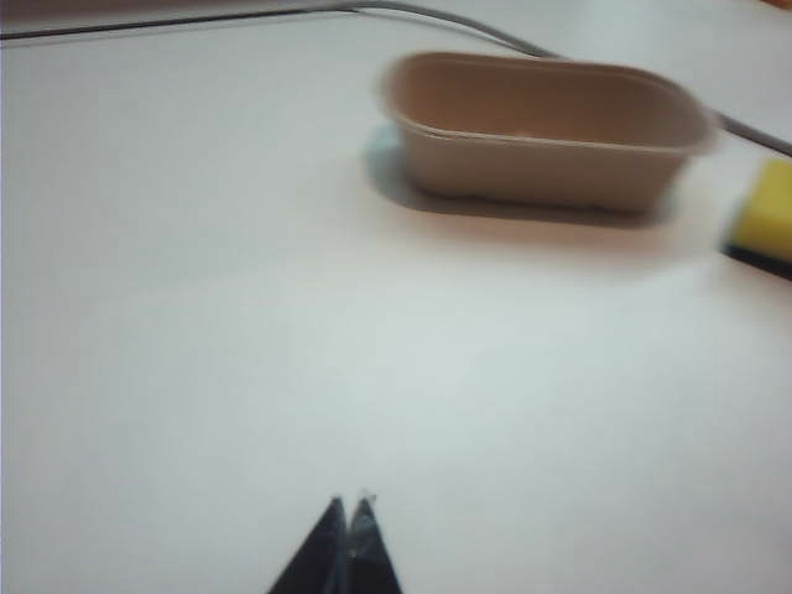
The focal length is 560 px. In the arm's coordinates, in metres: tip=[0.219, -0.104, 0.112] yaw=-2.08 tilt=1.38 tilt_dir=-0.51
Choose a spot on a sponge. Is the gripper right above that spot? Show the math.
Sponge: at (767, 213)
Spot straight below the gripper: below the image
Gap right in the image ≈ 0.191 m
Gap up in the image ≈ 0.201 m
Image right, in the arm's axes = (cos(yaw), sin(yaw)) = (cos(-2.08), sin(-2.08)) = (-0.487, -0.873)
Image up, in the arm's axes = (-sin(yaw), cos(yaw)) = (0.873, -0.487)
Move = gap right · image right + gap up · image up = 0.191 · (-0.487, -0.873) + 0.201 · (0.873, -0.487) = (0.082, -0.265) m
New position = tip + move = (0.219, -0.104) + (0.082, -0.265) = (0.301, -0.369) m
Length of the move = √(0.082² + (-0.265)²) = 0.277 m
Lined up (within 0.02 m)? 0.277 ≥ 0.02, so no
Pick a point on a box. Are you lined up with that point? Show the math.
Box: at (546, 129)
Spot straight below the gripper: below the image
Gap right in the image ≈ 0.099 m
Gap up in the image ≈ 0.307 m
Image right, in the arm's axes = (cos(yaw), sin(yaw)) = (cos(-2.08), sin(-2.08)) = (-0.487, -0.873)
Image up, in the arm's axes = (-sin(yaw), cos(yaw)) = (0.873, -0.487)
Move = gap right · image right + gap up · image up = 0.099 · (-0.487, -0.873) + 0.307 · (0.873, -0.487) = (0.220, -0.236) m
New position = tip + move = (0.219, -0.104) + (0.220, -0.236) = (0.439, -0.340) m
Length of the move = √(0.220² + (-0.236)²) = 0.323 m
Lined up (within 0.02 m)? 0.323 ≥ 0.02, so no
